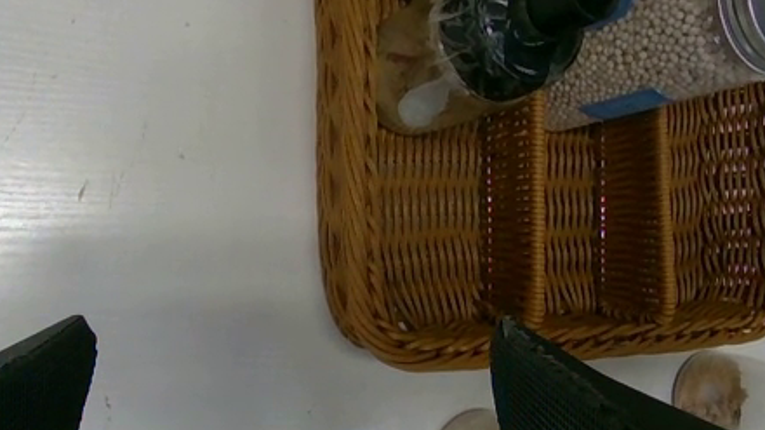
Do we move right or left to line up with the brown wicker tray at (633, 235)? right
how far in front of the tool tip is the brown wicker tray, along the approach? 18 centimeters
